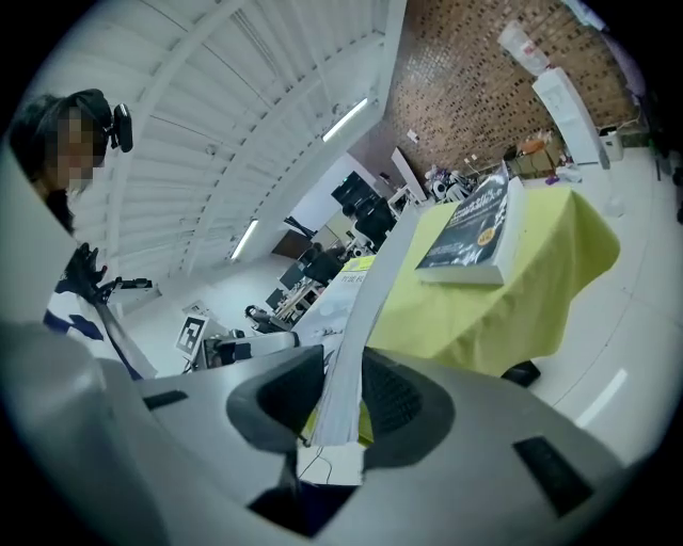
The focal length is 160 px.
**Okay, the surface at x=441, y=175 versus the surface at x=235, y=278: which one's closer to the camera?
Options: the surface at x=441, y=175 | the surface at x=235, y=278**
the surface at x=441, y=175

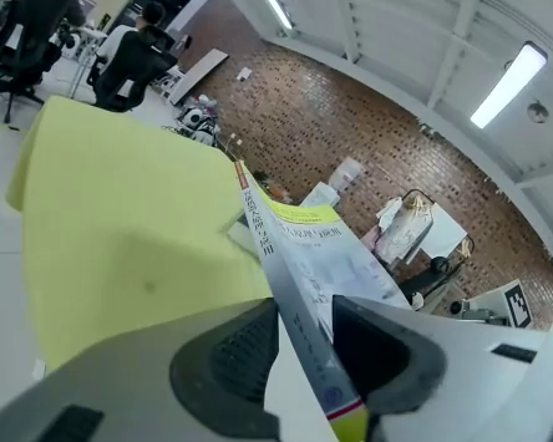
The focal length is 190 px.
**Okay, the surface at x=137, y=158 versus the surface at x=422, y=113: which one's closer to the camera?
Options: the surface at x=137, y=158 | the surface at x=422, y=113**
the surface at x=137, y=158

